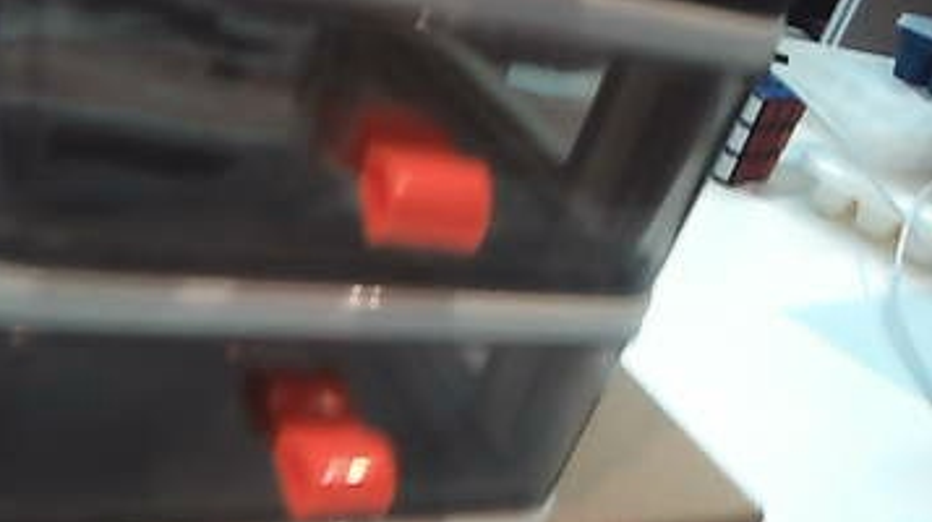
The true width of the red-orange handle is 2.0 cm.
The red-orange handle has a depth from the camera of 19.1 cm.
